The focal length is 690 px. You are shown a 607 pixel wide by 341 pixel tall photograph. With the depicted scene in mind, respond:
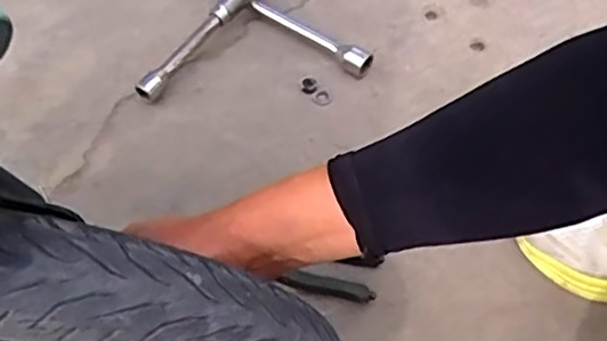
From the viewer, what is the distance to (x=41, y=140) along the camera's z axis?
2.433 feet

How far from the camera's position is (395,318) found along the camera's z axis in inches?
24.48

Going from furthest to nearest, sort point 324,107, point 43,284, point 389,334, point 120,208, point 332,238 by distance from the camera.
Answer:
point 324,107 > point 120,208 > point 389,334 > point 332,238 > point 43,284

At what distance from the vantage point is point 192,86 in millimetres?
781

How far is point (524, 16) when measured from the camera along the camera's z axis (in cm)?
82.5

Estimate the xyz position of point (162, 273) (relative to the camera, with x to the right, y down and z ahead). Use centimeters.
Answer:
(-6.1, 4.5, 30.2)

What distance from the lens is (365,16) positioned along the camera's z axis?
83.6cm

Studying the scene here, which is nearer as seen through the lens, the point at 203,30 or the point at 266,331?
the point at 266,331

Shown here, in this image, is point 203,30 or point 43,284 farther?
point 203,30

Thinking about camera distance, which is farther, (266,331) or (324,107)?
(324,107)

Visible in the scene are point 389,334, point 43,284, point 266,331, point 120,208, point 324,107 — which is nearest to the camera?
point 43,284

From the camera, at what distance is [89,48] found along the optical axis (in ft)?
2.70

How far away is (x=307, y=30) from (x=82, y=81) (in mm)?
260

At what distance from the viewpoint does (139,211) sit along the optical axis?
27.44 inches

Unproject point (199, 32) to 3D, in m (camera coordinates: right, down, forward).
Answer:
(-0.116, -0.152, 0.791)

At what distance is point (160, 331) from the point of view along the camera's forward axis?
0.969 feet

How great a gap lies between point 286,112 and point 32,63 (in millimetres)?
295

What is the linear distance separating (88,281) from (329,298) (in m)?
0.38

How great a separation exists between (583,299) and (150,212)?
16.72 inches

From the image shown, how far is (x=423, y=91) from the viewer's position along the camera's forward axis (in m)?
0.78

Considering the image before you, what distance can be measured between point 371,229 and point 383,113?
384mm

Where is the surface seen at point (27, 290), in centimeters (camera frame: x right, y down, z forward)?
(-11.1, 4.9, 27.9)
